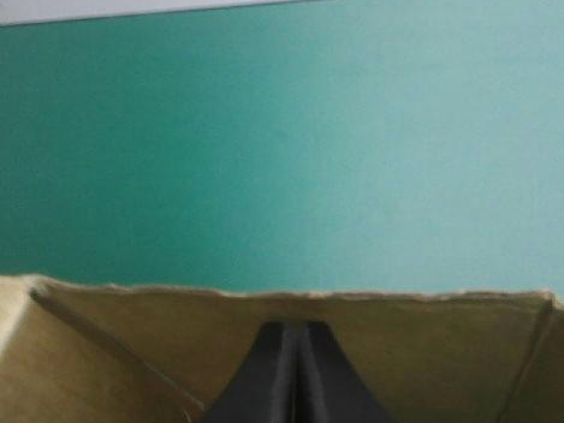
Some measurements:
What's the depth to the spot at (211, 185)? -> 329 mm.
What's the depth to the spot at (42, 261)? -> 336 mm.
What's the depth to the spot at (114, 183)? -> 343 mm.
